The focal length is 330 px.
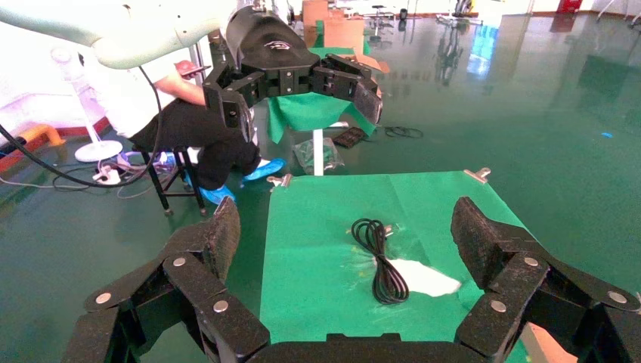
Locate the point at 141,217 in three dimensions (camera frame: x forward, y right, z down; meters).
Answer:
(1.957, -1.080, 0.192)

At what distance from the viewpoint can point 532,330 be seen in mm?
496

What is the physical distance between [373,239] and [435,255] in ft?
0.438

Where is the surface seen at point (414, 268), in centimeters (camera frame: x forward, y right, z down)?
(65.9, 18.4, 16.6)

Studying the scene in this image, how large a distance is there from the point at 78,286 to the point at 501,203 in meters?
1.823

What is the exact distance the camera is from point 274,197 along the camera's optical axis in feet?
2.884

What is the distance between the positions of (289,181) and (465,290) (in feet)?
1.747

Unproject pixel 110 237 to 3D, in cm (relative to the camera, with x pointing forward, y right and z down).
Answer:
(181.9, -117.9, 28.8)

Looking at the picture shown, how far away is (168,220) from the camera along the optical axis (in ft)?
6.329

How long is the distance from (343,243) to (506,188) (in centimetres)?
165.9

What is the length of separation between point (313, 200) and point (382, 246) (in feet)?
0.779

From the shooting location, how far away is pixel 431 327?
54.8cm

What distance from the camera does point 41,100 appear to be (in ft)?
8.651

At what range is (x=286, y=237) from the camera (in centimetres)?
74.3

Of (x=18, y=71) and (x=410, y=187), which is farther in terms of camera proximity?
(x=18, y=71)

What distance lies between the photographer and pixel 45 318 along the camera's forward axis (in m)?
1.417

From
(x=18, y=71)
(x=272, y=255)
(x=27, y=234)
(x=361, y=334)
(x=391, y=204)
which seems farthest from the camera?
(x=18, y=71)

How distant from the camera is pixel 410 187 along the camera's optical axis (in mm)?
908

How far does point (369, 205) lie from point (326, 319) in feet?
1.137

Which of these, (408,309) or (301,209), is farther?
(301,209)

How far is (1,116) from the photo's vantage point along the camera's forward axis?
2463 mm

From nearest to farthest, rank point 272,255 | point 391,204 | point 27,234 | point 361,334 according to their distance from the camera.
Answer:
1. point 361,334
2. point 272,255
3. point 391,204
4. point 27,234

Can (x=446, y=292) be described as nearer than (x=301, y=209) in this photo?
Yes
